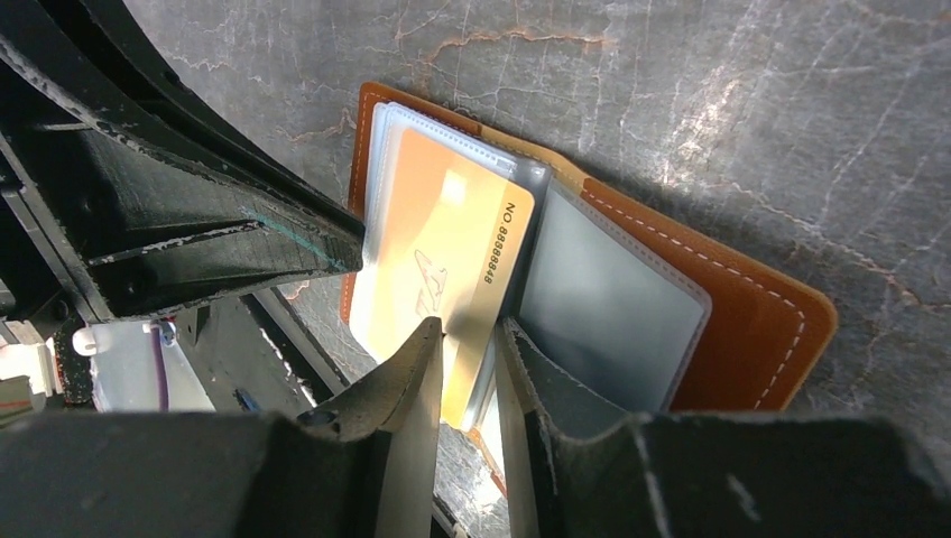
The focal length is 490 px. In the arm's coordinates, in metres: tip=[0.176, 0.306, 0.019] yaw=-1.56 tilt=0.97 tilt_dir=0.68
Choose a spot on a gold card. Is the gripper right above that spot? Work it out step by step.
Gold card: pixel (437, 247)
Where the gripper would land: (469, 326)
Offset right in the picture ≈ -0.011 m
Offset up in the picture ≈ 0.023 m
Picture right, in the arm's axes = (cos(yaw), sin(yaw)) = (cos(-1.56), sin(-1.56)) = (0.011, -1.000)
Picture up, in the arm's axes = (-sin(yaw), cos(yaw)) = (1.000, 0.011)
Move = offset right * picture right + offset up * picture up = -0.011 * (0.011, -1.000) + 0.023 * (1.000, 0.011) = (0.023, 0.011) m
New position = tip + move = (0.176, 0.306) + (0.023, 0.011) = (0.199, 0.317) m
Distance to move = sqrt(0.023^2 + 0.011^2) = 0.025 m
Lined up (within 0.02 m)? 0.025 >= 0.02, so no
